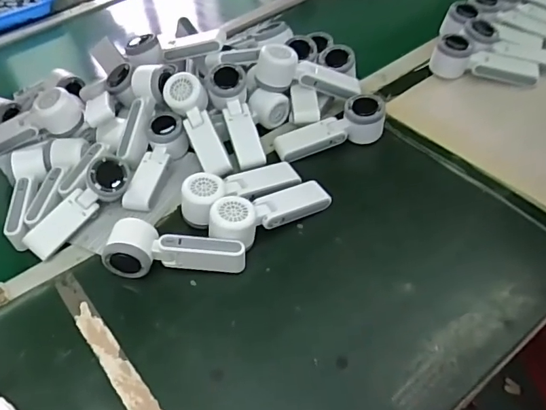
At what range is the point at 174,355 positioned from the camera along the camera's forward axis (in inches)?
20.22

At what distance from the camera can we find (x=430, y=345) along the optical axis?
0.514m

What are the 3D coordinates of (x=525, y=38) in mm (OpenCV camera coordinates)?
(435, -287, 868)

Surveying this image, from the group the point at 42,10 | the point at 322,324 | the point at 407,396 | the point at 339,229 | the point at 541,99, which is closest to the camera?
the point at 407,396

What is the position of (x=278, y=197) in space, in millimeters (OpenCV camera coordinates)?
(6, -10, 627)

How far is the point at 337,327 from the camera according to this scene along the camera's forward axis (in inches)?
20.91

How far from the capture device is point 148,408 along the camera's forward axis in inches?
18.56

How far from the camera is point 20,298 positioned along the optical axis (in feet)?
1.826

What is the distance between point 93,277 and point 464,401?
434 mm

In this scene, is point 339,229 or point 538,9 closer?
point 339,229

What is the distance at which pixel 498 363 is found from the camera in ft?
1.675

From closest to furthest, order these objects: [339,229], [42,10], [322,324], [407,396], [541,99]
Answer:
[407,396] < [322,324] < [339,229] < [541,99] < [42,10]

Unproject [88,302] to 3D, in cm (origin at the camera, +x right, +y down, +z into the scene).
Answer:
(-22.1, 11.7, 55.4)

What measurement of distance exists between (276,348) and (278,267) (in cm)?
10.4

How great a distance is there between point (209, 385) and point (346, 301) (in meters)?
0.181

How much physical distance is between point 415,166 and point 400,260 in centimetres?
18.0

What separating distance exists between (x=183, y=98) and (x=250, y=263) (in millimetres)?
270

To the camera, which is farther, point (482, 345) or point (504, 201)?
point (504, 201)

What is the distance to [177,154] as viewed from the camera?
2.349ft

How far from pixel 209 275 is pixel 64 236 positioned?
0.662 feet

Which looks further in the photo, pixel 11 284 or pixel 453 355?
pixel 11 284

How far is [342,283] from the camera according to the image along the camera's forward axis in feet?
1.888

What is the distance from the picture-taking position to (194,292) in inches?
22.21
